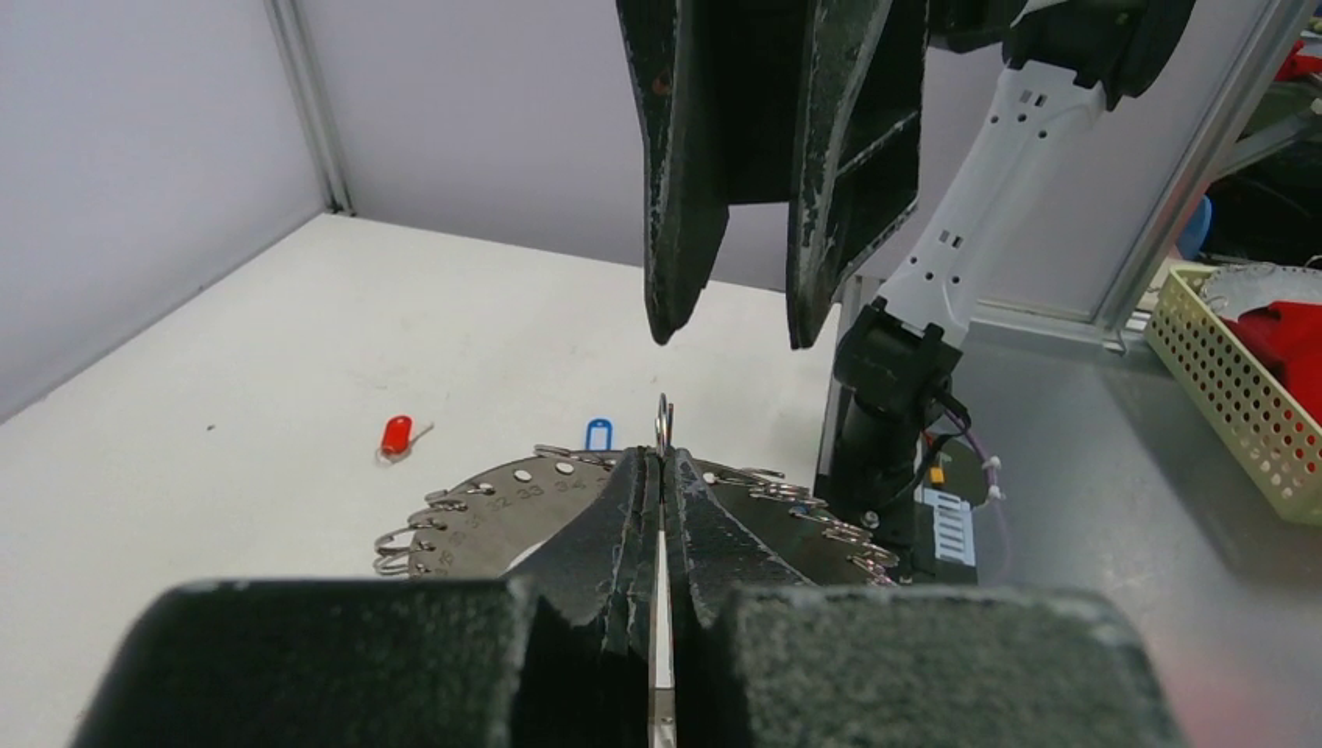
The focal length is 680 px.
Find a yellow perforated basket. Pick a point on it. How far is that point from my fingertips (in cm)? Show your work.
Where the fingertips would meet: at (661, 465), depth: about 14.9 cm
Yellow perforated basket: at (1269, 432), depth: about 56.5 cm
Ahead = object depth - fingertip depth = 56.5 - 14.9 = 41.6 cm
Right of the fingertips: about 51.1 cm
Down from the fingertips: about 2.5 cm
Total distance = sqrt(ahead^2 + right^2 + down^2) = sqrt(41.6^2 + 51.1^2 + 2.5^2) = 65.9 cm
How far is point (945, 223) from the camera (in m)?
0.48
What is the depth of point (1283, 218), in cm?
189.8
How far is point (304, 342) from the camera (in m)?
0.69
